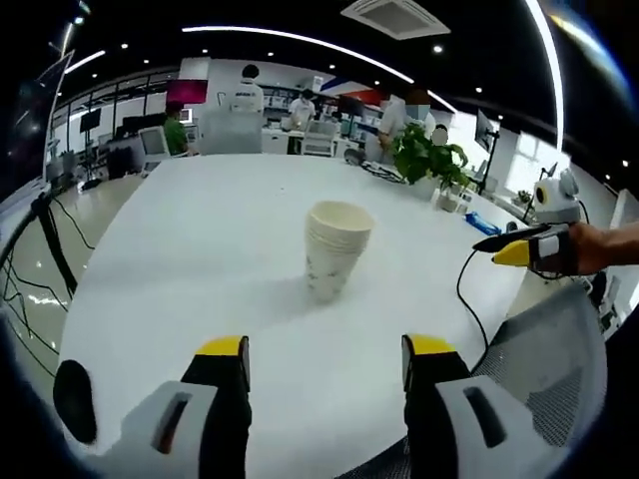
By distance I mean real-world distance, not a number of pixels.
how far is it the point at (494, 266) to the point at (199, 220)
Straight line: 74.0 centimetres.
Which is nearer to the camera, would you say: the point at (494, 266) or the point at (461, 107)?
That would be the point at (494, 266).
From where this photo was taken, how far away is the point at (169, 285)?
The camera is 22.9 centimetres from the point at (169, 285).
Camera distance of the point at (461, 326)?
25.5 centimetres, roughly.
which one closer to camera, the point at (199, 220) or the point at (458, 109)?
That's the point at (199, 220).
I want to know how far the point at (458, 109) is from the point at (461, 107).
Approximately 19.8 centimetres.
